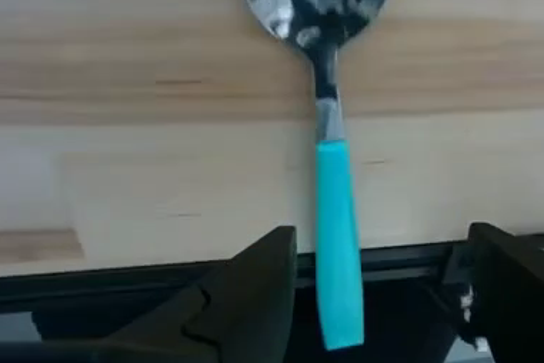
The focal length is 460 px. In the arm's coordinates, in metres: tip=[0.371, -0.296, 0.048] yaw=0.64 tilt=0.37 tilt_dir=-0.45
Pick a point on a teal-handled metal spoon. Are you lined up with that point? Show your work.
Teal-handled metal spoon: at (327, 70)
Where the gripper would land: (346, 123)
Error right in the picture ≈ -0.006 m
Error up in the picture ≈ 0.019 m
Picture right, in the arm's axes = (cos(yaw), sin(yaw)) = (cos(0.64), sin(0.64)) = (0.802, 0.597)
Picture up, in the arm's axes = (-sin(yaw), cos(yaw)) = (-0.597, 0.802)
Move = error right × picture right + error up × picture up = -0.006 × (0.802, 0.597) + 0.019 × (-0.597, 0.802) = (-0.016, 0.012) m
New position = tip + move = (0.371, -0.296) + (-0.016, 0.012) = (0.355, -0.284) m
Distance to move = √((-0.016)² + 0.012²) = 0.02000 m
Lined up (within 0.02 m)? 0.02000 ≥ 0.02, so no
